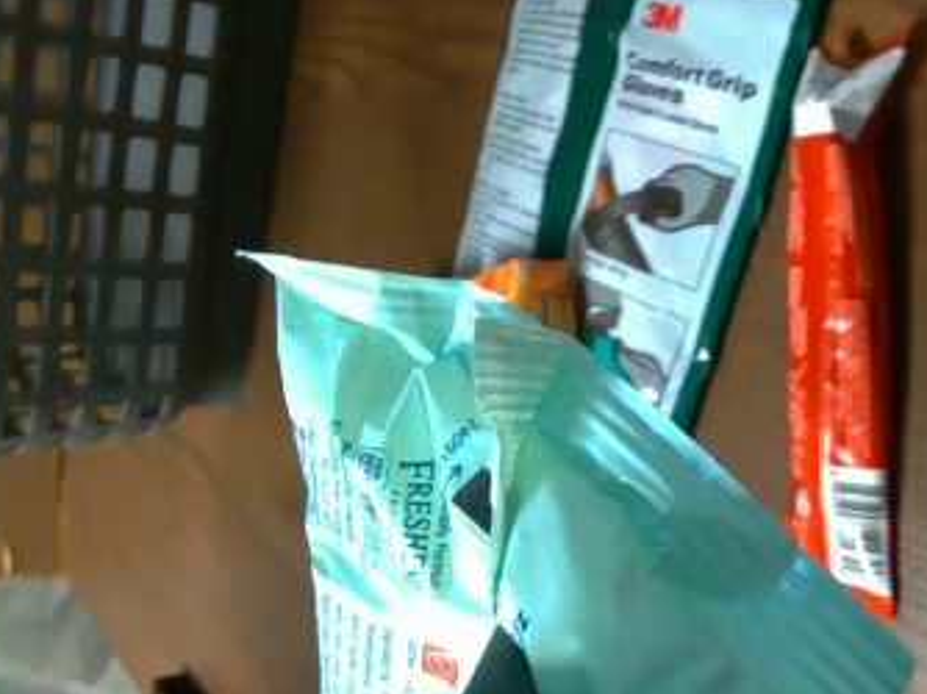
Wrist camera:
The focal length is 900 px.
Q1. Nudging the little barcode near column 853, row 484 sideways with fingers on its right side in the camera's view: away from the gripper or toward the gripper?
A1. toward the gripper

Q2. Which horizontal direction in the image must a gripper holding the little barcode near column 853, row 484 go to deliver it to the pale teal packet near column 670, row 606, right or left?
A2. left

